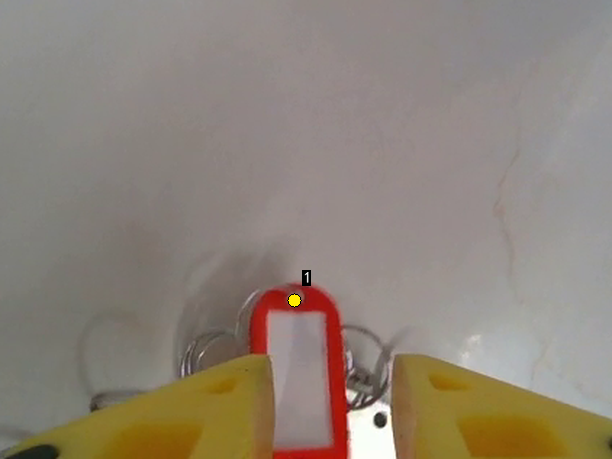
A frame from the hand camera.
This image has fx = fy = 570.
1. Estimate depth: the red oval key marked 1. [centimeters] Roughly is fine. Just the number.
13
